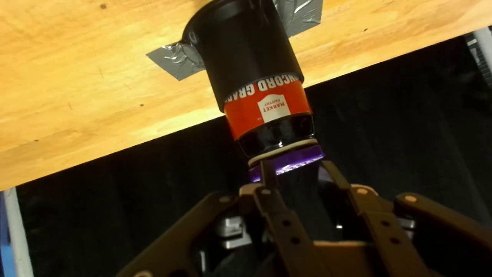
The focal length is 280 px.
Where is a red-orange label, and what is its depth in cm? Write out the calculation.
Location: (270, 99)
Edges: (226, 117), (303, 89)
Size in the image = √((303 - 226)² + (117 - 89)²) = 82 px
True size ≈ 6.4 cm
Distance = focal length × true size / size in the image = 280 × 6.4 / 82 = 21.9 cm
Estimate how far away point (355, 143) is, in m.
0.830
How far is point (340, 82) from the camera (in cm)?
88.8
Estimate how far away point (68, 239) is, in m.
0.808
